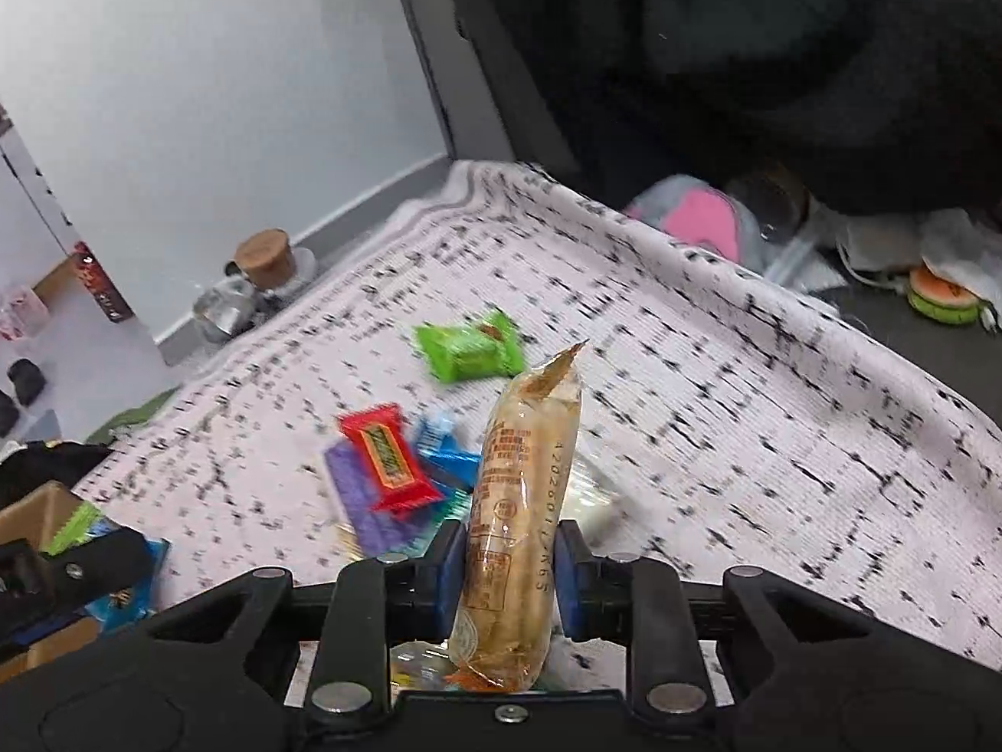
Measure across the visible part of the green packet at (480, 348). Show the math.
Real size ≈ 5.6 cm
Edge pixels: (427, 359), (519, 340)
Size in pixels = √((519 − 427)² + (359 − 340)²) = 94 px
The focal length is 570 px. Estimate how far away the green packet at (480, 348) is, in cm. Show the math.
Depth = focal length × real size / size in pixels = 570 × 5.6 / 94 = 34.0 cm
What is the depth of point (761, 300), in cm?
26.3
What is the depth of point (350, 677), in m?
0.060
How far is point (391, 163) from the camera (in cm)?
137.4
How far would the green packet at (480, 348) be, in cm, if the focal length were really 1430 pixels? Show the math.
Depth = focal length × real size / size in pixels = 1430 × 5.6 / 94 = 85.2 cm
